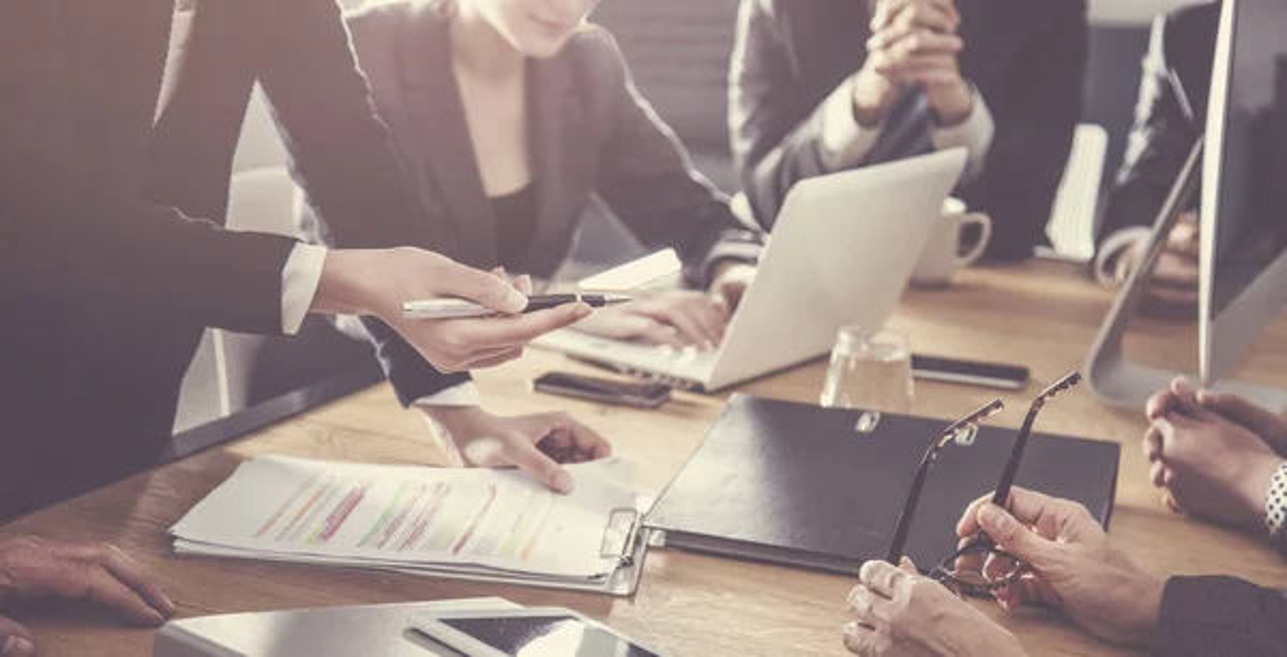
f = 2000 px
Which one's nearer, the laptop or the white paper document? The white paper document.
who is bigger, the black pen located at (485, 312) or the black folder cover? The black folder cover.
